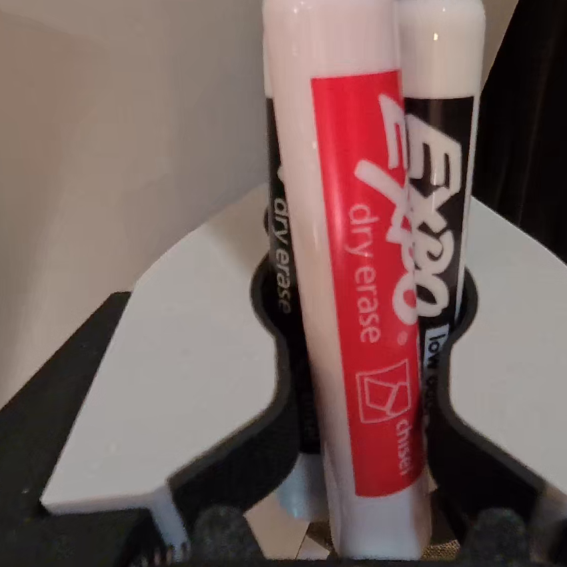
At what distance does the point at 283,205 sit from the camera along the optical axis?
0.09m

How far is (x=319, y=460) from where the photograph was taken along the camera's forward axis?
10.3 centimetres

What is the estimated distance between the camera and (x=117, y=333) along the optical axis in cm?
9.2

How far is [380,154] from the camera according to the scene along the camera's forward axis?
0.07m

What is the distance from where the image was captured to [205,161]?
154 mm

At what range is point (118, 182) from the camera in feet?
0.51

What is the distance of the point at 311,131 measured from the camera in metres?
0.07

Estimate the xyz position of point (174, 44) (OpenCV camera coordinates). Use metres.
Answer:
(-0.027, -0.063, 0.141)

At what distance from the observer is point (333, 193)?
68mm

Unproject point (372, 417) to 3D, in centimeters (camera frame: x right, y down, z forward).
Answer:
(1.5, 2.0, 8.4)

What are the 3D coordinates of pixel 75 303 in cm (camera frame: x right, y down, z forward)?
(-5.7, 0.4, 16.6)

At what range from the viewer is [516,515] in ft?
0.19

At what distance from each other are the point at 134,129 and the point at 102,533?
0.359 feet
